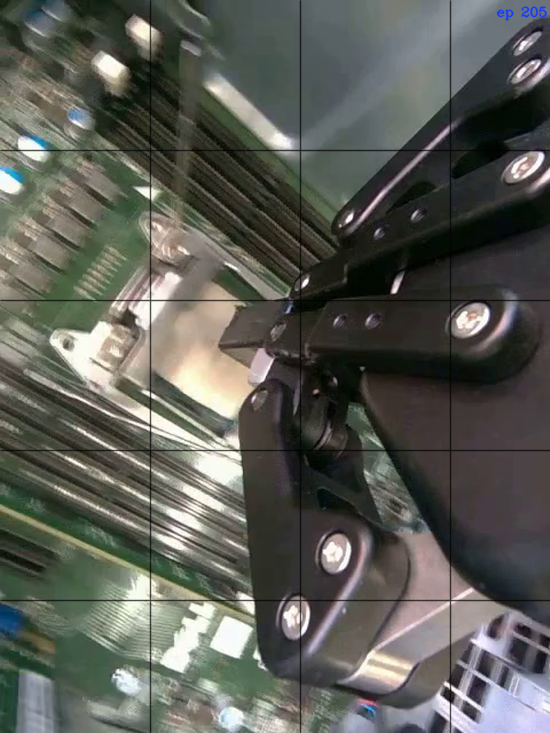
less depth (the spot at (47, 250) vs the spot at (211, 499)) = spot at (47, 250)
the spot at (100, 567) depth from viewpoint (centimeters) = 16.3
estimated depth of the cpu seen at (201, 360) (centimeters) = 17.5
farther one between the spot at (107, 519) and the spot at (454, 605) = spot at (107, 519)
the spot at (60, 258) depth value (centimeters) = 15.8
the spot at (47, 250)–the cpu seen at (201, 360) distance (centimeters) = 6.6
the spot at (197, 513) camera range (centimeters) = 17.8
